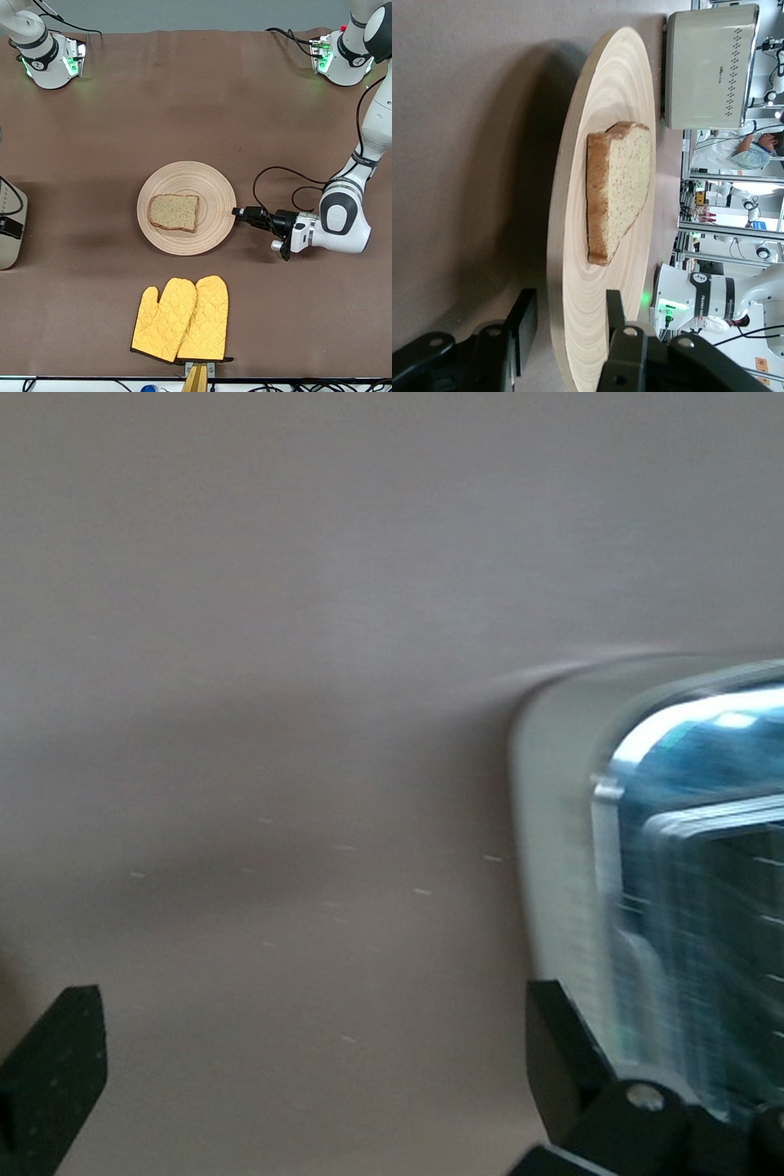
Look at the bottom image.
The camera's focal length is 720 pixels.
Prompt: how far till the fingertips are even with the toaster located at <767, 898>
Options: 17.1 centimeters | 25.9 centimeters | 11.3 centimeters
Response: 11.3 centimeters

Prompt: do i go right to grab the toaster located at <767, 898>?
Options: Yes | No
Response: Yes

